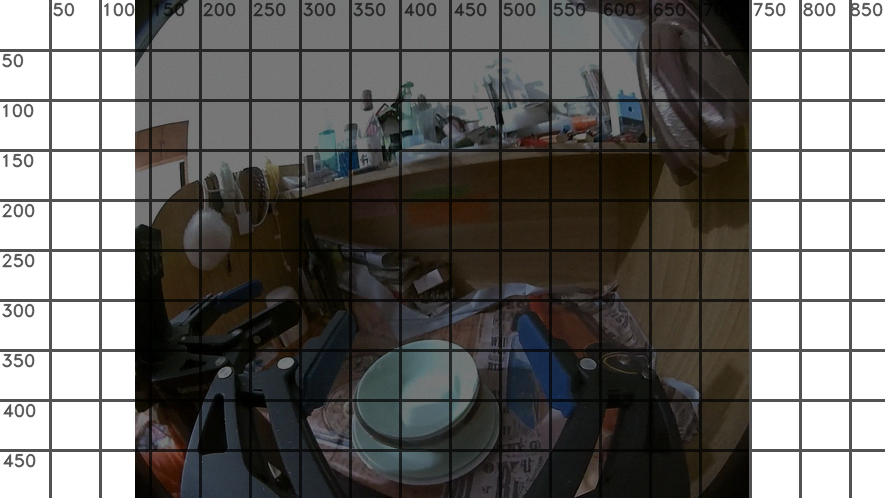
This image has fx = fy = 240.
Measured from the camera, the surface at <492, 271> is 0.577 meters away.
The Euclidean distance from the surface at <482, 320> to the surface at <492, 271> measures 0.129 meters.
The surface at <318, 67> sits 0.529 meters from the camera.
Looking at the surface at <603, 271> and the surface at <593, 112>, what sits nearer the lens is the surface at <593, 112>.
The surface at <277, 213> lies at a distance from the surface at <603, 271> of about 0.803 meters.
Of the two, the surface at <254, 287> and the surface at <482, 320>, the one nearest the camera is the surface at <254, 287>.
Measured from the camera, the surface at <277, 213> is 0.472 meters away.
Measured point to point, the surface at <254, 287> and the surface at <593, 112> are 0.540 meters apart.
